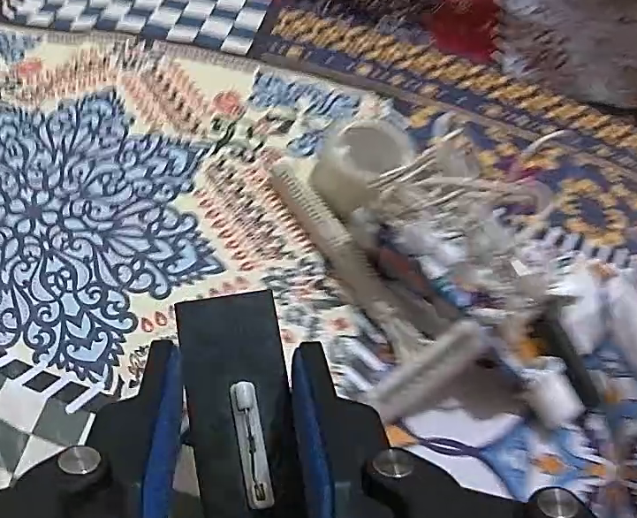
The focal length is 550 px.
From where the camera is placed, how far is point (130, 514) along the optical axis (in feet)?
0.23

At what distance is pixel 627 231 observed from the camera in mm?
243

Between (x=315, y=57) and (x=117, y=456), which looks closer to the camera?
(x=117, y=456)

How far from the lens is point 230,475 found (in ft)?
0.34

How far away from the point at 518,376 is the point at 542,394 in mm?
13

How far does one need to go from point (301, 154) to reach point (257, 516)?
155 millimetres

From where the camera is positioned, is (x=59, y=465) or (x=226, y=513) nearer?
(x=59, y=465)

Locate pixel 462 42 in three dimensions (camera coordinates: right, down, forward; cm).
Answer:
(10.8, -15.3, 36.1)

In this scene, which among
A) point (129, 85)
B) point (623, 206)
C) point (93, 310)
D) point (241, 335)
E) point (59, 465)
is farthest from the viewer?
point (623, 206)

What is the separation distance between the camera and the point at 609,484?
16.8 cm

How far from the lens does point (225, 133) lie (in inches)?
8.74

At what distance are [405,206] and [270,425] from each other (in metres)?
0.10

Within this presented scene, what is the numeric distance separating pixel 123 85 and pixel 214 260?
0.10 metres

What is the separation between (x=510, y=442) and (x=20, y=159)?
214 mm

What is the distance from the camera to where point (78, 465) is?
0.07 metres

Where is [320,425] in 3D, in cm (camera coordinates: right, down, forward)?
(0.1, 2.9, 9.2)

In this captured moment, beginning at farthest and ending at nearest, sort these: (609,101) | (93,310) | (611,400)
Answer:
(609,101), (611,400), (93,310)

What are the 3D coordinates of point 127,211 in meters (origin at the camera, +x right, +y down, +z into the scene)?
(-0.070, -0.017, 0.190)

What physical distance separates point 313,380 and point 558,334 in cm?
12.6

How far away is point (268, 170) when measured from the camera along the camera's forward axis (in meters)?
0.21

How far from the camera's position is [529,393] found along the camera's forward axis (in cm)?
17.5

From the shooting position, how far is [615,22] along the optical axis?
341 mm

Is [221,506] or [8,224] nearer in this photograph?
[221,506]
